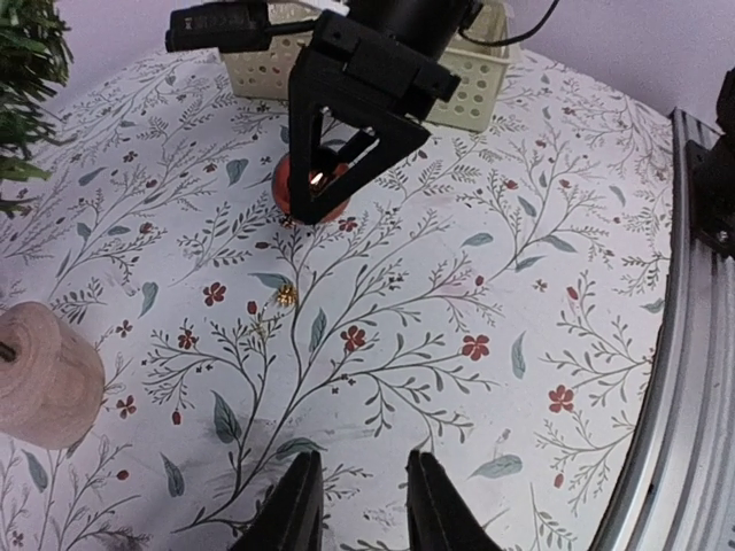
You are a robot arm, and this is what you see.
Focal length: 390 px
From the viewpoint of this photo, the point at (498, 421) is 20.0 cm away.
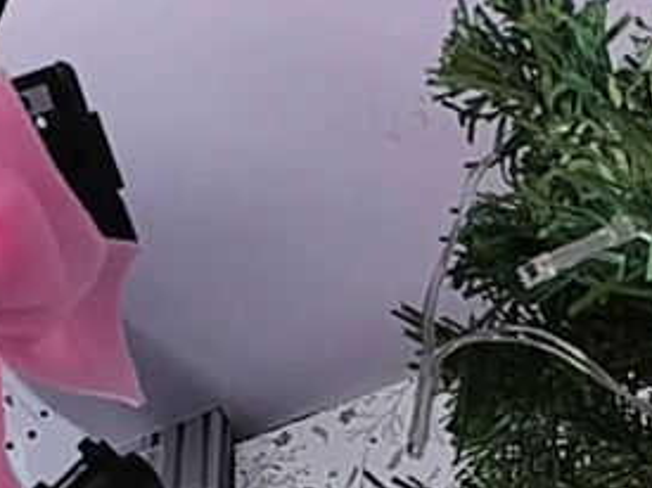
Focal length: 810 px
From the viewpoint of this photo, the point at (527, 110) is 19.4 cm away.
